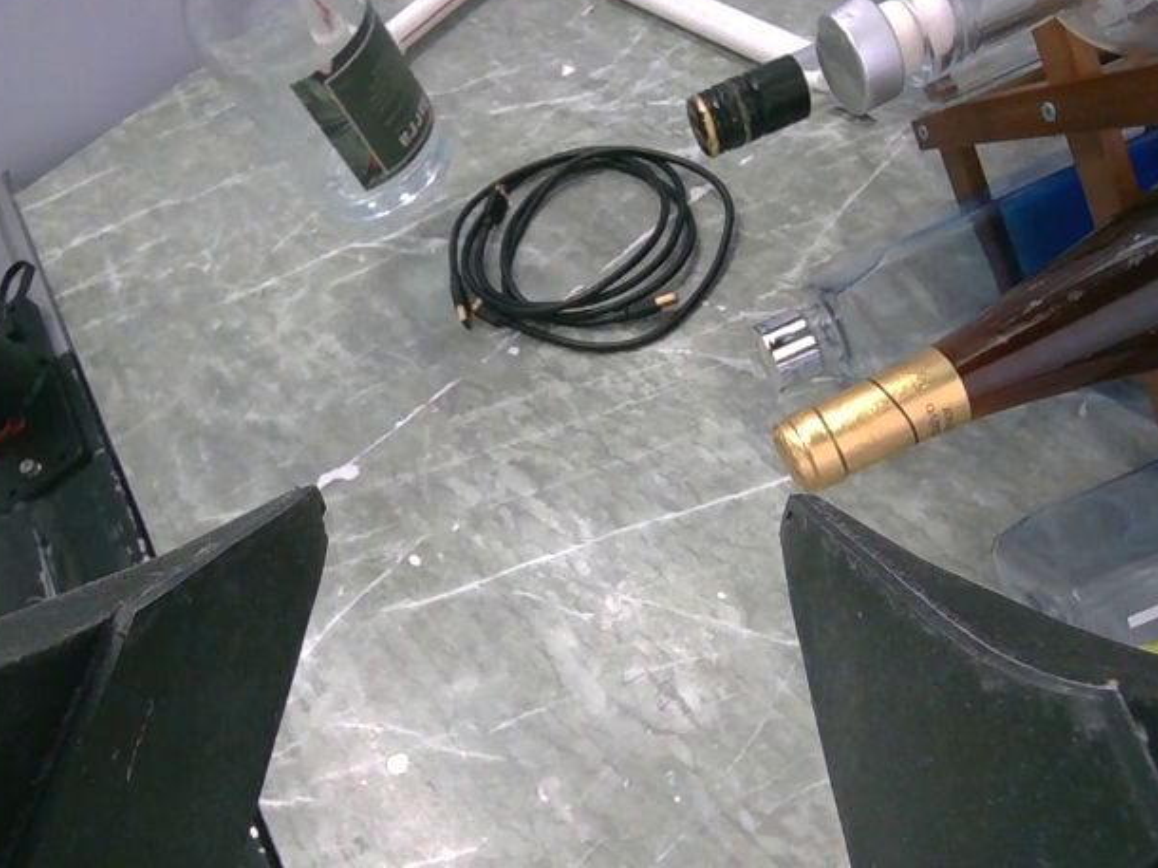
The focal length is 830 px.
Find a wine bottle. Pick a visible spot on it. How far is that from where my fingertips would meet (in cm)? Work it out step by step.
Where the fingertips would meet: pixel (548, 512), depth ≈ 14.9 cm
Wine bottle: pixel (306, 59), depth ≈ 41.7 cm
Ahead = object depth - fingertip depth = 41.7 - 14.9 = 26.8 cm
Right of the fingertips ≈ -13.4 cm
Down from the fingertips ≈ -19.6 cm
Straight-line distance = √(ahead² + right² + down²) = √(26.8² + (-13.4)² + (-19.6)²) = 35.8 cm
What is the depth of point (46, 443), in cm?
57.8
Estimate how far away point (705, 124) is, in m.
0.353
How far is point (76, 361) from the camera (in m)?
0.624
